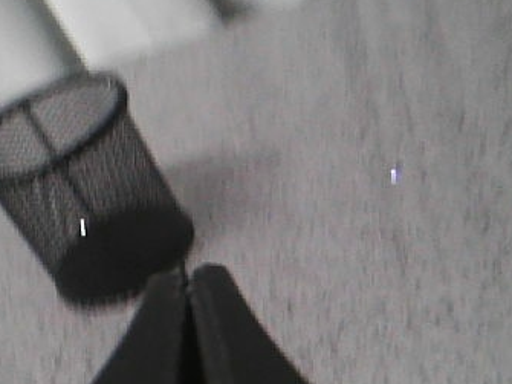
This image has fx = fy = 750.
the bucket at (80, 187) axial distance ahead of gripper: 0.212 m.
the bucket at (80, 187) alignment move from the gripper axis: Left 0.048 m / down 0.076 m.
